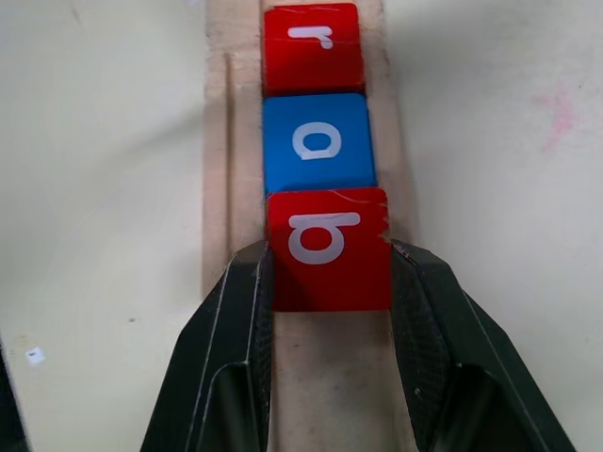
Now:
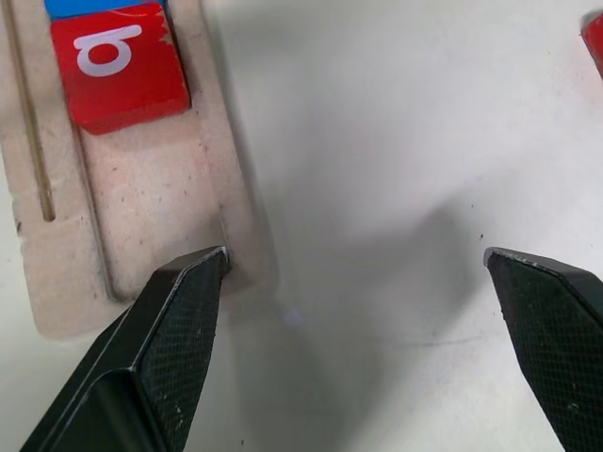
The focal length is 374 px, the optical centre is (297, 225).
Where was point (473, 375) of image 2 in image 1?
out of view
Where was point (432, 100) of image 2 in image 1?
out of view
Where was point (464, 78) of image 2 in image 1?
out of view
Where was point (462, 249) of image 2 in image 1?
out of view
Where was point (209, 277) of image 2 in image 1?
on the gripper
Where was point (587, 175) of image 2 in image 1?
out of view
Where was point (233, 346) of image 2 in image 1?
out of view
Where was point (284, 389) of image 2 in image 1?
out of view
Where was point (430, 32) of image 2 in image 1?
out of view
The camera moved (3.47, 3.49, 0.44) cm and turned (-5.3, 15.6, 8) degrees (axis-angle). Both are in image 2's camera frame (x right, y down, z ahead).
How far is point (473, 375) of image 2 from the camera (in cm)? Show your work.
In image 1: out of view, so can't triangulate
Depth by eye ≈ 12.3 cm
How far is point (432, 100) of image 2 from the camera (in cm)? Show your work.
In image 1: out of view, so can't triangulate
Depth by eye ≈ 14.0 cm
